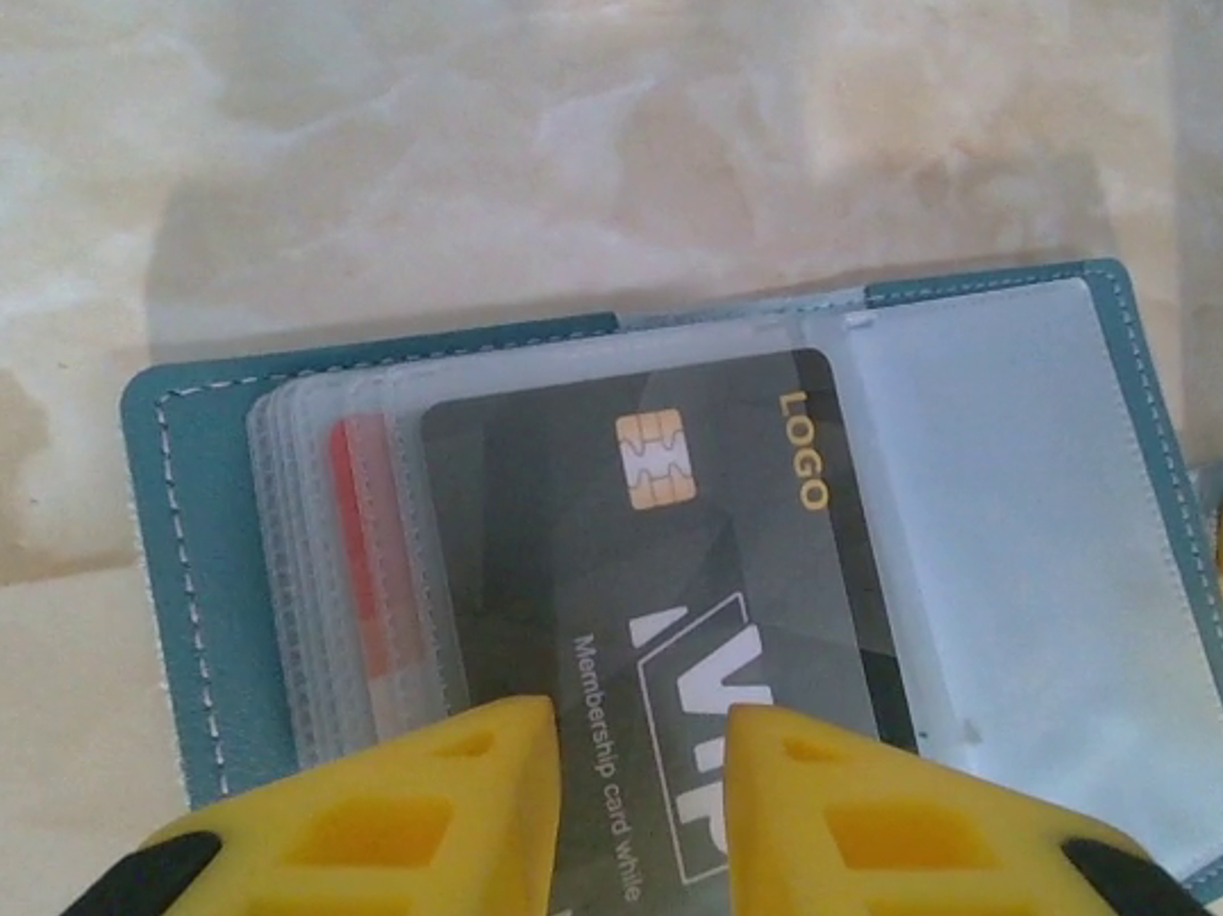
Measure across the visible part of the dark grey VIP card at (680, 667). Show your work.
Physical size ≈ 5.6 cm
Edge pixels: (617, 379), (724, 862)
Size in the image = √((724 − 617)² + (862 − 379)²) = 495 px
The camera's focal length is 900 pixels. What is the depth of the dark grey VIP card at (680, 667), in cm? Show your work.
Distance = focal length × physical size ÷ size in the image = 900 × 5.6 ÷ 495 = 10.2 cm
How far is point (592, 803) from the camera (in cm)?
9.8
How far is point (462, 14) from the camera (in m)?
0.123
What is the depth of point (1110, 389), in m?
0.149
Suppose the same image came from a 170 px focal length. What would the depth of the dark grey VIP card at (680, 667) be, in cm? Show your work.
Distance = focal length × physical size ÷ size in the image = 170 × 5.6 ÷ 495 = 1.9 cm
